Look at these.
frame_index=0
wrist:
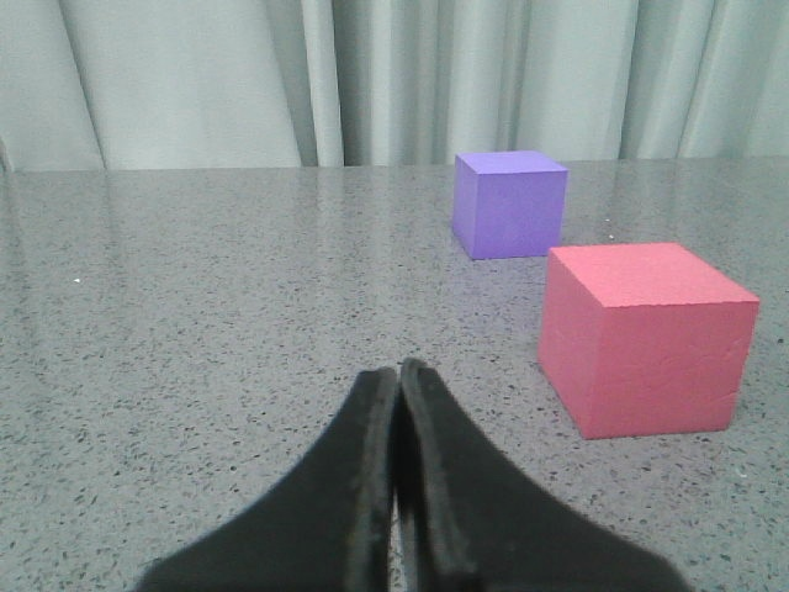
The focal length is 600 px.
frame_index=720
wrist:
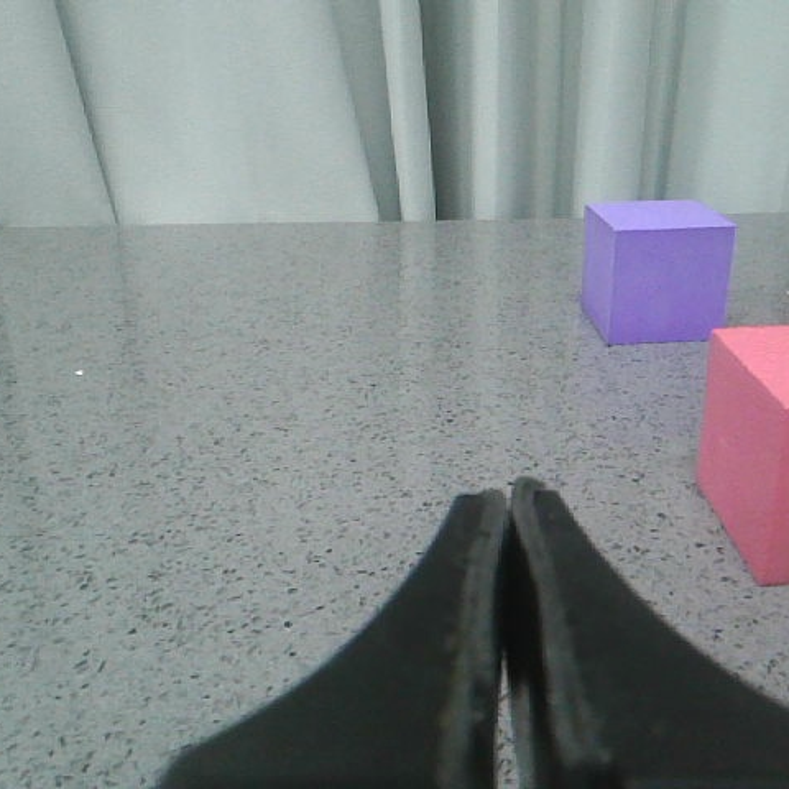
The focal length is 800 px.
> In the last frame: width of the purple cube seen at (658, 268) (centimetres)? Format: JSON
{"value_cm": 8.0}
